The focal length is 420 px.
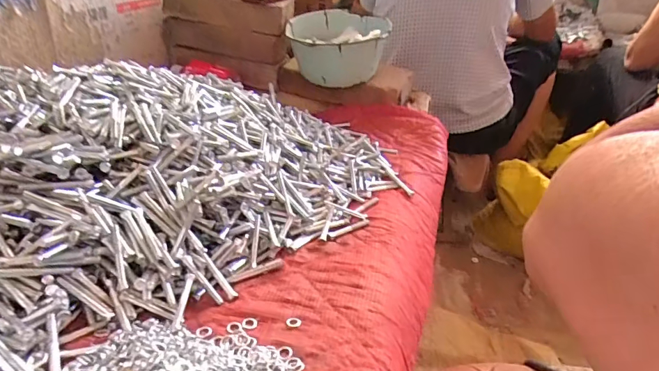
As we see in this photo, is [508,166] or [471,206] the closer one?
[508,166]

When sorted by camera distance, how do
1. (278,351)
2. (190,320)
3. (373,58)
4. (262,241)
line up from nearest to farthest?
(278,351), (190,320), (262,241), (373,58)

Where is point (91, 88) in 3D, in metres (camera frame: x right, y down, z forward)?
(-0.270, -0.111, 0.484)

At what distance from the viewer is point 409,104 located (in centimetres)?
82.3

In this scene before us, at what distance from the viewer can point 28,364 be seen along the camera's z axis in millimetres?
315

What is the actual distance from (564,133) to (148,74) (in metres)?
1.556

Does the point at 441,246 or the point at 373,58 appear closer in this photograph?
the point at 373,58

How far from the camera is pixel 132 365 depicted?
307mm

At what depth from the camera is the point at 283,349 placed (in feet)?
1.106

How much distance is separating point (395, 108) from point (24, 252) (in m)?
0.597

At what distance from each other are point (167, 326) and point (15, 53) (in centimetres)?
44.5

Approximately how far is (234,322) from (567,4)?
6.302ft

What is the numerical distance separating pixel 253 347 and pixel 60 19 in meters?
0.569

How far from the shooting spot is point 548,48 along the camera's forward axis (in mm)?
1210

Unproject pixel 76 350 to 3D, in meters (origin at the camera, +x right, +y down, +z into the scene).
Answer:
(-0.198, 0.129, 0.335)

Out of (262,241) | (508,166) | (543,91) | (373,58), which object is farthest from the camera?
(543,91)

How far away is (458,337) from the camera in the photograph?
0.814m

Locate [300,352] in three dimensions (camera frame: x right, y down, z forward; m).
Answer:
(-0.023, 0.133, 0.337)

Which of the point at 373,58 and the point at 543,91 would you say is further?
the point at 543,91

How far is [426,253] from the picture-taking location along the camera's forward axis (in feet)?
1.725

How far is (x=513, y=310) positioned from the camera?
3.118ft

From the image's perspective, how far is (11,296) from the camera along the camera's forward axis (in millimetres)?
343

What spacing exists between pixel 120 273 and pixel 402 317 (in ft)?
0.853
